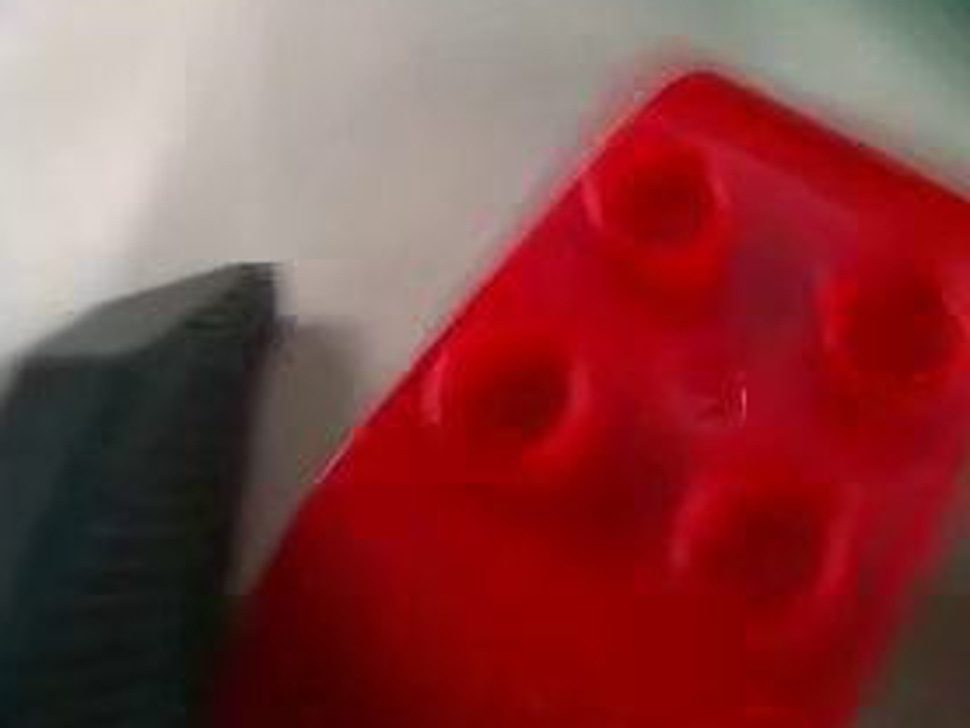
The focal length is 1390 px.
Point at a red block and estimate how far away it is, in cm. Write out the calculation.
Position in the image: (569, 624)
Edge pixels: (389, 395), (878, 661)
Size in pixels = sqrt((878 - 389)**2 + (661 - 395)**2) = 557 px
Real size ~ 3.2 cm
Distance from the camera = focal length * real size / size in pixels = 1390 * 3.2 / 557 = 8.0 cm
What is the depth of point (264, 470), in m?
0.09
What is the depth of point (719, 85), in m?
0.10
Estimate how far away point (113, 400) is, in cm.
7.2
